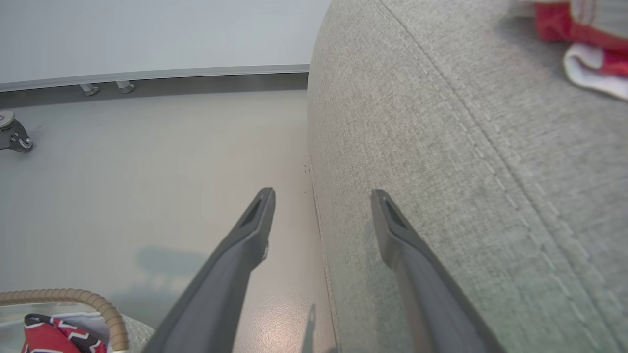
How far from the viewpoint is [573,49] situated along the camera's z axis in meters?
0.08

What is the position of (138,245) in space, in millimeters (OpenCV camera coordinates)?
(-283, 114, 386)

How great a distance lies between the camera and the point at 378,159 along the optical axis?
0.409ft

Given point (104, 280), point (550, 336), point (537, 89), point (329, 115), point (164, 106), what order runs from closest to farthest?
point (550, 336) → point (537, 89) → point (329, 115) → point (104, 280) → point (164, 106)

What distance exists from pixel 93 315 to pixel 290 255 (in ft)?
0.78

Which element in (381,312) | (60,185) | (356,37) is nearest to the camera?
(381,312)

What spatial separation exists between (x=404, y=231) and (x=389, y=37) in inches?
4.69

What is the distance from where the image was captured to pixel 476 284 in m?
0.08

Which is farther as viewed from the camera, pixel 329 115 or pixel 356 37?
pixel 329 115

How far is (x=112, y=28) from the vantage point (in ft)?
1.49

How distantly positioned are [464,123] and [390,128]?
0.03m

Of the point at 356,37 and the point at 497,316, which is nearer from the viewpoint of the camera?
the point at 497,316

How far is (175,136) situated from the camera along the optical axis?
52.3 centimetres

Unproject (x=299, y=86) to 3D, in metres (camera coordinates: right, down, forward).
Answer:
(-0.036, -0.233, 0.631)

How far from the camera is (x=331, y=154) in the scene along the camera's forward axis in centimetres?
18.3

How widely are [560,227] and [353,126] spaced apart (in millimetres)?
108

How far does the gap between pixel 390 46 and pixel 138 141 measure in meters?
0.56

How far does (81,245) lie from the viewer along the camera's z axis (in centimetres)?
38.3

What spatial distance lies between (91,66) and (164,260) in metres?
0.47

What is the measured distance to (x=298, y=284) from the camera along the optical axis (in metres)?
0.36

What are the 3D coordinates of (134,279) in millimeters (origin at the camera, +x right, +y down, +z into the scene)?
(-270, 158, 357)

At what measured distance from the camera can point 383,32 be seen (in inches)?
5.84

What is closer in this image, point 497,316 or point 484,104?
point 497,316
